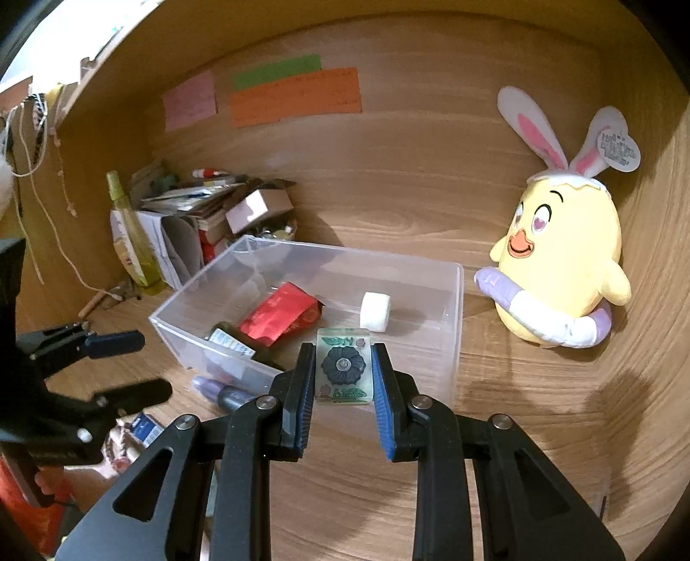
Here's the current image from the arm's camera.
Is the white foam roll's width under 5 centimetres?
(A) No
(B) Yes
B
I want to know how far the white foam roll is from the camera.
(A) 25.5 centimetres
(B) 12.6 centimetres
(C) 51.6 centimetres
A
depth of the chick toy
(A) 11.7 centimetres
(B) 24.5 centimetres
(C) 16.9 centimetres
C
